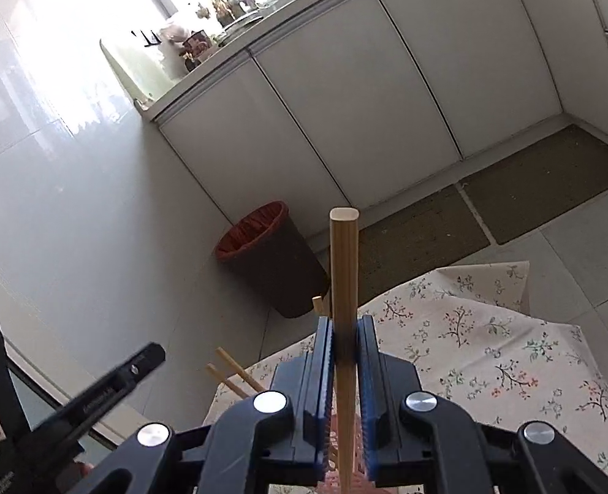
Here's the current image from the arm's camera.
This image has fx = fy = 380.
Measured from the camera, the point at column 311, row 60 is 99.9 cm away.
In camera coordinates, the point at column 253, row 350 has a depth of 112.5 cm.
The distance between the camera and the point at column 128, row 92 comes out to 107.9 cm.
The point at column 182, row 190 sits 116.3 cm from the camera.
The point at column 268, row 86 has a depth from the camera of 105.5 cm.
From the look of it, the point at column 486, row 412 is 34.9 cm from the camera.
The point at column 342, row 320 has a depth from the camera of 10.6 cm.
